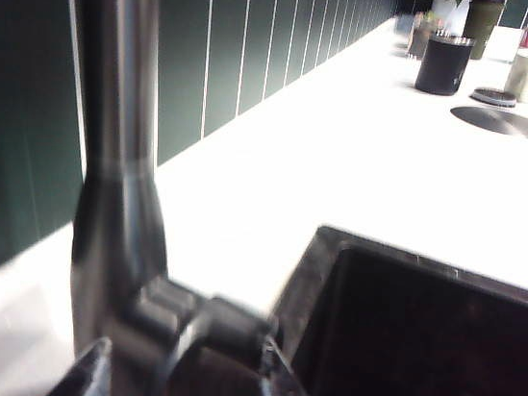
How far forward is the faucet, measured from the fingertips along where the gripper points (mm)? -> Approx. 63 mm.
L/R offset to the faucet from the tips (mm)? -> 31 mm to the left.
